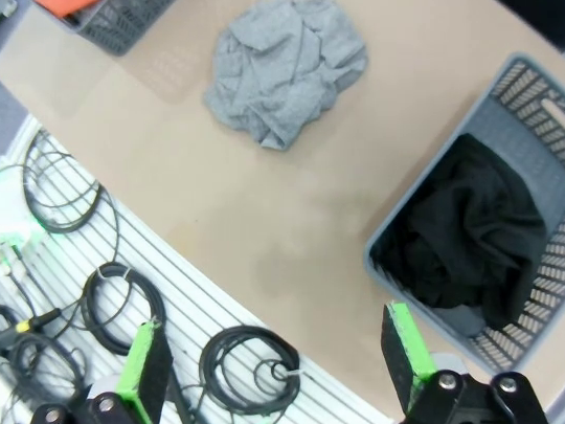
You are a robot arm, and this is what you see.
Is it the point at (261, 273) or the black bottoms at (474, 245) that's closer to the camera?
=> That's the black bottoms at (474, 245).
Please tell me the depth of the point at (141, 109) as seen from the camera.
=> 53 centimeters from the camera.
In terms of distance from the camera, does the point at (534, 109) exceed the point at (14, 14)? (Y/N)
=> N
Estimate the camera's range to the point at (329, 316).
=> Roughly 48 centimeters from the viewpoint.
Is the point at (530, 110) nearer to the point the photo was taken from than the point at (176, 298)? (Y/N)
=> Y
